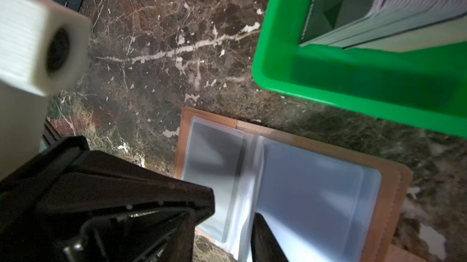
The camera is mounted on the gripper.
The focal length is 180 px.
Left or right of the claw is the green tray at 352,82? right
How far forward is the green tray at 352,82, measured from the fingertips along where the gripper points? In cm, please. around 3.9 cm
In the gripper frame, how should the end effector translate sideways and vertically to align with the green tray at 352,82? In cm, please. 7.9 cm right; 6.1 cm up
